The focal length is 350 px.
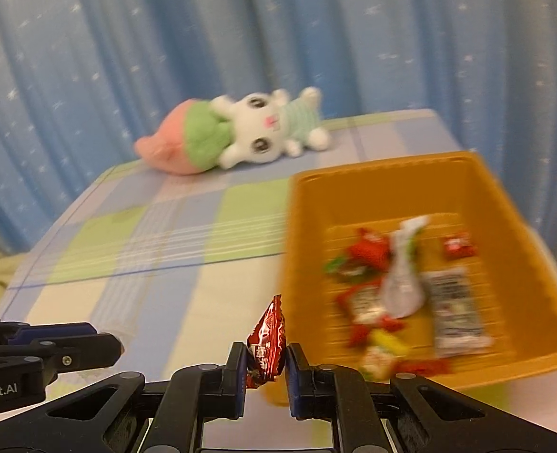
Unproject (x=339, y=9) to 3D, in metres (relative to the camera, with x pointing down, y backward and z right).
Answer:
(-0.465, -0.654, 0.131)

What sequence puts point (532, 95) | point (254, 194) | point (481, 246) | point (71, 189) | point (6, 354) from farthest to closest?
point (71, 189)
point (532, 95)
point (254, 194)
point (481, 246)
point (6, 354)

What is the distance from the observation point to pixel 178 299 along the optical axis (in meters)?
0.39

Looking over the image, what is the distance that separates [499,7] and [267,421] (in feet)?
2.95

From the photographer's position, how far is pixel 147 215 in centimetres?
56.9

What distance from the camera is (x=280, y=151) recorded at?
603mm

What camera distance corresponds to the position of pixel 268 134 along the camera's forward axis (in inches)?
22.58

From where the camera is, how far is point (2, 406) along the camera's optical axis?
3.52 inches

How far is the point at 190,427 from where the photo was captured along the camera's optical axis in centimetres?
6.1

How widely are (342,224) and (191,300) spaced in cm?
19.2

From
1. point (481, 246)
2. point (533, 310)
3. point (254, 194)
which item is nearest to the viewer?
point (533, 310)

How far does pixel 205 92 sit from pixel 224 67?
0.17m

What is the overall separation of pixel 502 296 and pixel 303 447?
8.18 inches

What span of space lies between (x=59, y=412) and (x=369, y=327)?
241 mm

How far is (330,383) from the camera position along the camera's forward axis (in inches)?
3.64

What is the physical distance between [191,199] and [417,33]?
0.56 m

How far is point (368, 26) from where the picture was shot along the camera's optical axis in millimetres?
644

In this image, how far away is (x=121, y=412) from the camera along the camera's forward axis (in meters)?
0.07

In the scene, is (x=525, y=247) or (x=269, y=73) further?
(x=269, y=73)

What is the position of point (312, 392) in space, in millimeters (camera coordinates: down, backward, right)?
(45, -90, 10)

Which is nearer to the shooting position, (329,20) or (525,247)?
(525,247)

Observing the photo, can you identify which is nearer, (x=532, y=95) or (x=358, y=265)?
(x=358, y=265)

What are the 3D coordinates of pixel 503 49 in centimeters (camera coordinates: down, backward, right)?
(-43.2, -64.2, 52.6)
